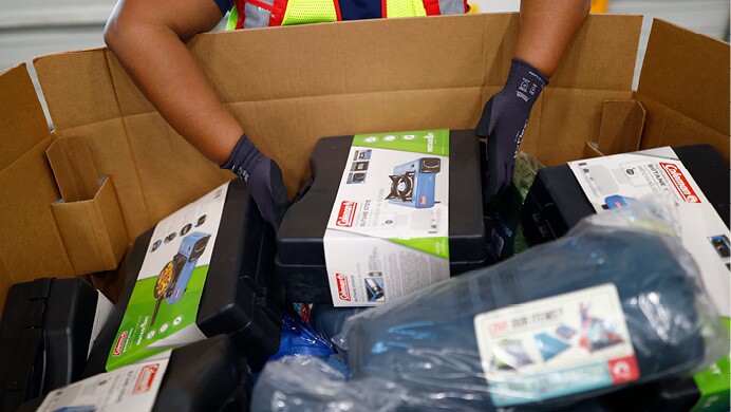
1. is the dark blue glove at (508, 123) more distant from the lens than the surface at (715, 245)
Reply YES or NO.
YES
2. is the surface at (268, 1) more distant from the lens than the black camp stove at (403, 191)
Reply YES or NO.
YES
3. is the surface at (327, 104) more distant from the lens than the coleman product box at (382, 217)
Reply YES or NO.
YES
